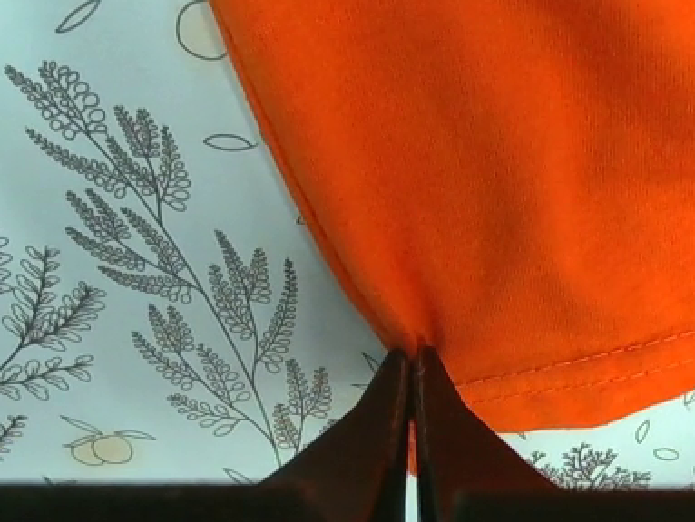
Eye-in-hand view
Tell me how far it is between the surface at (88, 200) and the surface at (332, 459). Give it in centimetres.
6.9 centimetres

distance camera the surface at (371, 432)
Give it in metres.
0.096 metres

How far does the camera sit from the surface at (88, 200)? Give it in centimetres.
12.8 centimetres

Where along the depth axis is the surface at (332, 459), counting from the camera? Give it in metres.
0.087 metres

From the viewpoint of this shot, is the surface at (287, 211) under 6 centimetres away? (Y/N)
N

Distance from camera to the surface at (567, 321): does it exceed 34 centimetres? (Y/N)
N

